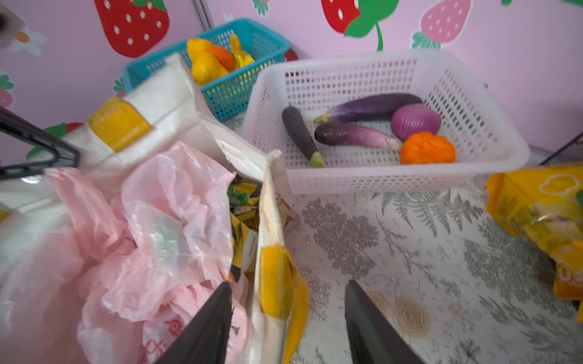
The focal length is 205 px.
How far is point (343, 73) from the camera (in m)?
0.391
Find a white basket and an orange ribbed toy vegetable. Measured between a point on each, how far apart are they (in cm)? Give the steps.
White basket: at (410, 183), depth ≈ 28.4 cm
Orange ribbed toy vegetable: at (428, 148), depth ≈ 29.5 cm
Gap across the image ≈ 5.7 cm
Depth gap = 29.5 - 28.4 = 1.1 cm
Distance = sqrt(gap across the image^2 + depth gap^2) = sqrt(5.7^2 + 1.1^2) = 5.8 cm
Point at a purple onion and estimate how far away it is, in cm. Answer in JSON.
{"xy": [414, 121], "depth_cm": 32.9}
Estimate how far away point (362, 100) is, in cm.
39.5
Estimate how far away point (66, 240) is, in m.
0.187
